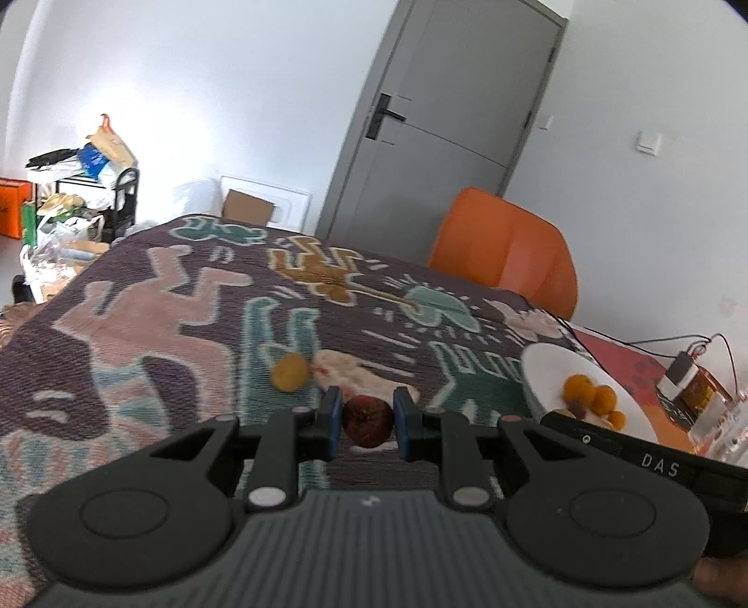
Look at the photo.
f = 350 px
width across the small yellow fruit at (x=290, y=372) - 3.0 centimeters
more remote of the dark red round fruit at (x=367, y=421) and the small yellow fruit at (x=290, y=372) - The small yellow fruit
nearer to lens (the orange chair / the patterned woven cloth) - The patterned woven cloth
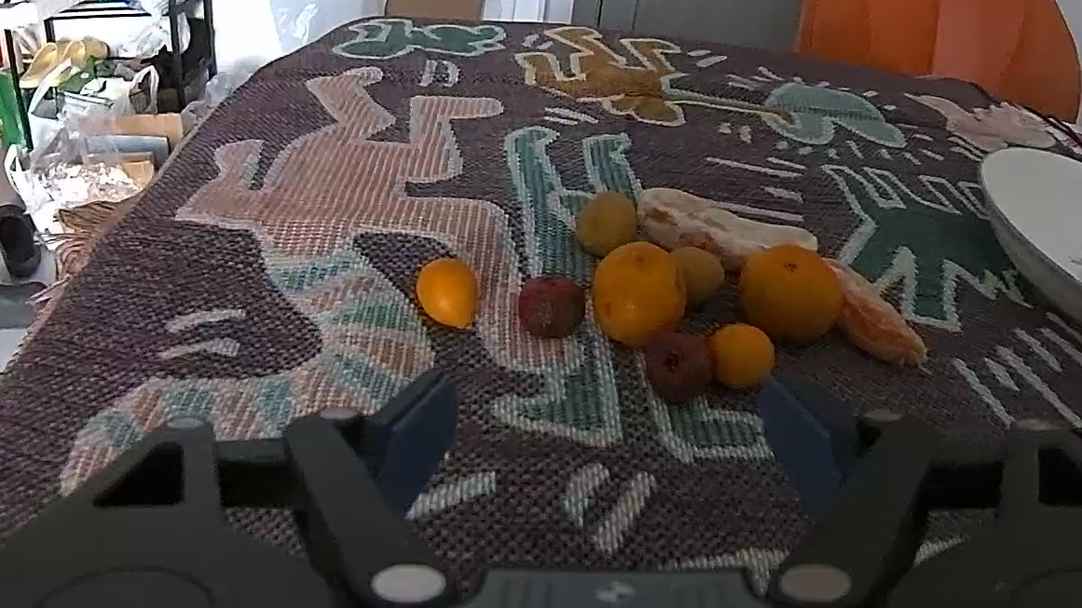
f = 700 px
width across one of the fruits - 3.7 centimeters
